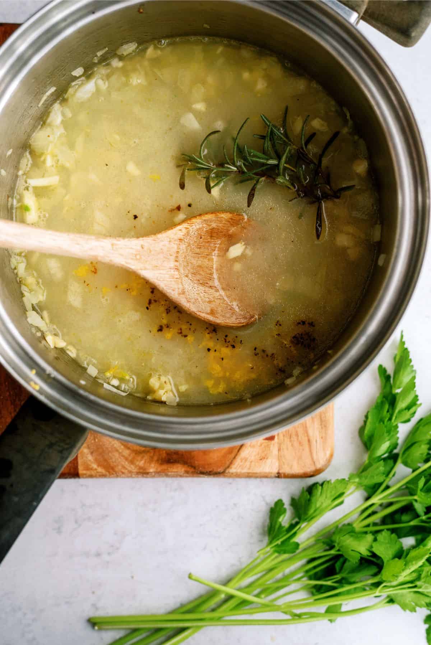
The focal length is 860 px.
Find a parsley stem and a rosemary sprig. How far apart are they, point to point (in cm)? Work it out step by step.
Parsley stem: pixel (253, 621), depth ~ 50.5 cm
Rosemary sprig: pixel (270, 165), depth ~ 44.5 cm
Gap in the image plane ~ 25.7 cm
Depth gap = 50.5 - 44.5 = 6.0 cm
Straight-line distance = sqrt(gap in the image plane**2 + depth gap**2) = sqrt(25.7**2 + 6.0**2) = 26.4 cm
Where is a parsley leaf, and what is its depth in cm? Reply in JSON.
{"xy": [404, 386], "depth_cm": 48.9}
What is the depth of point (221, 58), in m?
0.464
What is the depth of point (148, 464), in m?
0.461
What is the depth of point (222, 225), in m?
0.451
